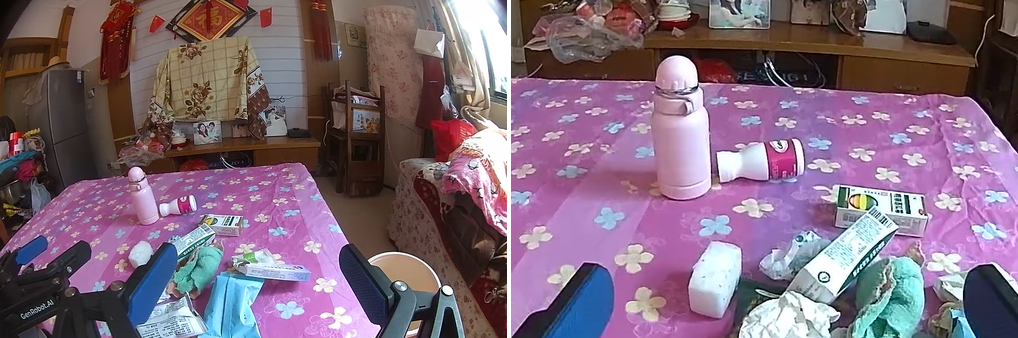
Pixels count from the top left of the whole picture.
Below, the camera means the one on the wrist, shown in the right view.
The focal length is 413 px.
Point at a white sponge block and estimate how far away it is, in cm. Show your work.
Position in the image: (713, 280)
Edges: (692, 271), (736, 286)
Size in pixels = √((736 - 692)² + (286 - 271)²) = 46 px
Actual size ≈ 3.9 cm
Distance = focal length · actual size / size in pixels = 413 · 3.9 / 46 = 35.0 cm
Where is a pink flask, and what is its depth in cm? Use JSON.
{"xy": [679, 134], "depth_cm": 45.0}
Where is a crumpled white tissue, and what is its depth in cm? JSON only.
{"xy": [787, 336], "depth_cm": 28.6}
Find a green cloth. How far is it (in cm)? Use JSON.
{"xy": [888, 308], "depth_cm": 30.9}
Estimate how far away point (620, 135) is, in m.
0.640
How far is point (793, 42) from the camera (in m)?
1.511
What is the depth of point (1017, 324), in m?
0.077
